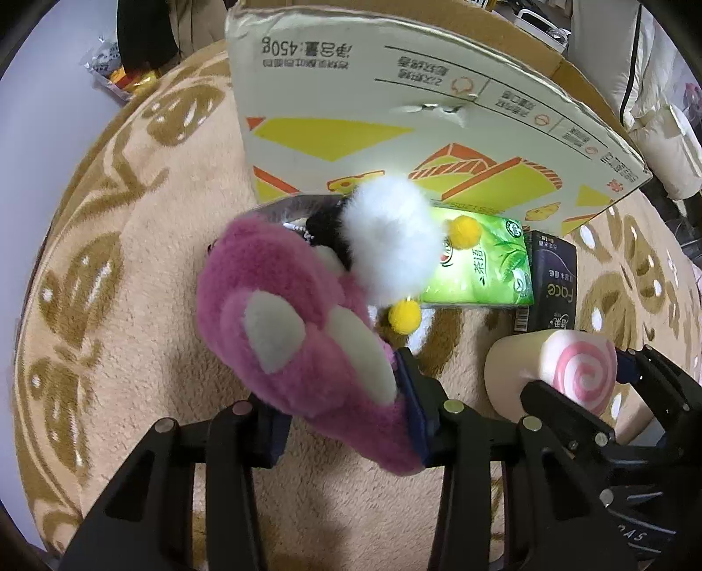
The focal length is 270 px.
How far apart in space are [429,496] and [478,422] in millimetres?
94

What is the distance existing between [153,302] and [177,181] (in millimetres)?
87

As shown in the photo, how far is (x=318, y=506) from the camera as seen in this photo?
10.8 centimetres

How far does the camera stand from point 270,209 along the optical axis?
0.404 ft

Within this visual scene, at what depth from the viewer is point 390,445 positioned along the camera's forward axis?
75 mm

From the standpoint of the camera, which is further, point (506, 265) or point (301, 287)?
point (506, 265)

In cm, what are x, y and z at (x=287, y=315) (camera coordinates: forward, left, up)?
(6.9, 1.6, -0.7)

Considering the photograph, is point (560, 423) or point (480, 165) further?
point (480, 165)

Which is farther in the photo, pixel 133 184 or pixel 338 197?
pixel 133 184

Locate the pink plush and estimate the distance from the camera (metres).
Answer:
(281, 348), 0.068 metres

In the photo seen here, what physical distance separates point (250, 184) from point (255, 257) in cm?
10.6

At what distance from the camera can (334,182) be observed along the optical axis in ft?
0.40

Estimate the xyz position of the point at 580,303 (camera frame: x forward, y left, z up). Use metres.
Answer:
(0.167, -0.198, -0.014)

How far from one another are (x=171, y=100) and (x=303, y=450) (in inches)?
13.17

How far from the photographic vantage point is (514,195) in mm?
126

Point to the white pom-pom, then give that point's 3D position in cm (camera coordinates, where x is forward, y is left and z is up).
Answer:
(390, 240), at (10.6, -1.7, 1.8)

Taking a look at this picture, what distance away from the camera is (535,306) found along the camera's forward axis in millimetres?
131

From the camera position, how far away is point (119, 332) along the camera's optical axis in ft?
0.39

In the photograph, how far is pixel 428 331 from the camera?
0.473 feet
